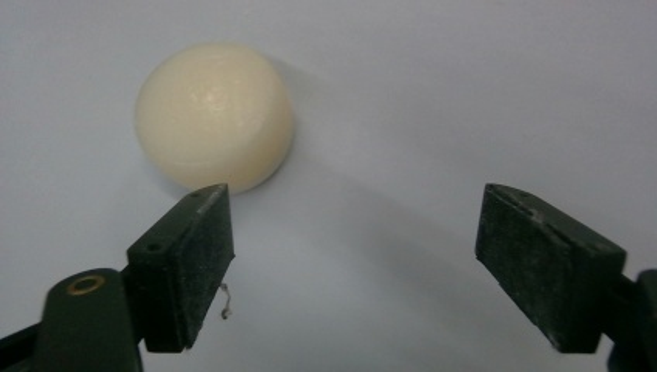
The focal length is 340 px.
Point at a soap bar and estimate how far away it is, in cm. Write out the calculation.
Pixel: (214, 117)
Endpoints: (135, 119), (293, 119)
Span in pixels = 293 - 135 = 158 px
Real span: about 6.5 cm
Depth = focal length * real span / span in pixels = 340 * 6.5 / 158 = 14.0 cm
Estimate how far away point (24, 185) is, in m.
0.179
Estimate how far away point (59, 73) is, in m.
0.201
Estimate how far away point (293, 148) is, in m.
0.166
